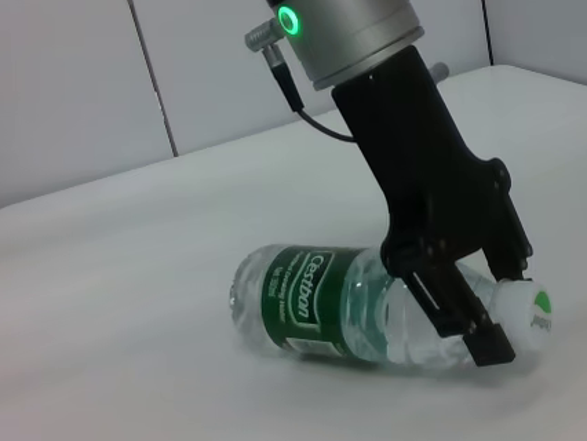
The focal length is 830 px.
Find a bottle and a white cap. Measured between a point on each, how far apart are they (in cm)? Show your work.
Bottle: at (309, 301), depth: about 42.8 cm
White cap: at (522, 308), depth: about 39.3 cm
Difference across the image: about 10.3 cm
Depth difference = 42.8 - 39.3 = 3.5 cm
Straight-line distance = sqrt(difference across the image^2 + depth difference^2) = sqrt(10.3^2 + 3.5^2) = 10.9 cm
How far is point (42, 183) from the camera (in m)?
0.867
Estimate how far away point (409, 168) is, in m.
0.363
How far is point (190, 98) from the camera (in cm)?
90.7
